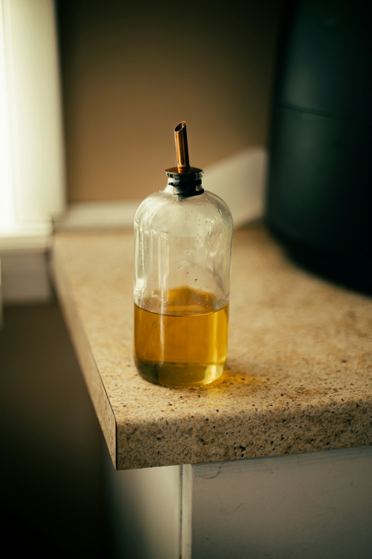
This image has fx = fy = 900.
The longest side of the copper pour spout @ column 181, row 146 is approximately 3.5 centimetres.
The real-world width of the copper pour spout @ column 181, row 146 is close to 0.8 centimetres.
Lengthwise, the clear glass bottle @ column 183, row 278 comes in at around 20.8 centimetres.
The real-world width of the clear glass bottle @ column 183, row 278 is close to 7.2 centimetres.
